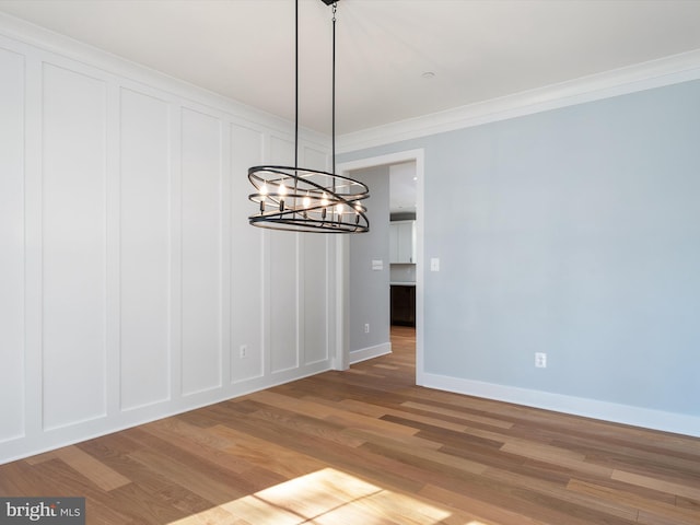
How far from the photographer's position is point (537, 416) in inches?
136

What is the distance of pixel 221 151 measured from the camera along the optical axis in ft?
12.7

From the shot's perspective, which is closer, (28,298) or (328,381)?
(28,298)

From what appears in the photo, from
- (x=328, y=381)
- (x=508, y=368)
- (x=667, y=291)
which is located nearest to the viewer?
(x=667, y=291)

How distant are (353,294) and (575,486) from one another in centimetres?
357

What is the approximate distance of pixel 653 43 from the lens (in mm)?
2889

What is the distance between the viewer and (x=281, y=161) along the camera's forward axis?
448cm

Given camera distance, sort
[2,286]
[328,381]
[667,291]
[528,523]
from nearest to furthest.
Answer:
[528,523], [2,286], [667,291], [328,381]

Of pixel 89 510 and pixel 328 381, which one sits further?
pixel 328 381

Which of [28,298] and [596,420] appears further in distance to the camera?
[596,420]

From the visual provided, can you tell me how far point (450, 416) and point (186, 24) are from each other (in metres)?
3.37

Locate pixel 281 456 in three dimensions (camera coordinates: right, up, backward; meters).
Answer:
(-0.43, -1.23, -2.70)

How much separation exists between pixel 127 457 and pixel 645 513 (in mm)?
2888

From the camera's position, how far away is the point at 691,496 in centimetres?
223

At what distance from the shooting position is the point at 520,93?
373 cm

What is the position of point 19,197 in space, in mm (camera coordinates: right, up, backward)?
(-2065, 406, -2664)

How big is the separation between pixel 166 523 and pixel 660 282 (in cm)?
354

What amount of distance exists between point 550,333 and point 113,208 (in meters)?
3.61

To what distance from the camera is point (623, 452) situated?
276cm

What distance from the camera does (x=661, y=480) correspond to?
94.2 inches

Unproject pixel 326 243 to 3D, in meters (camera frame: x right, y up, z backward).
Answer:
(-0.28, 0.23, -5.04)

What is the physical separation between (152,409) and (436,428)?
2.19 metres

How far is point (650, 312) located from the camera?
3209 mm
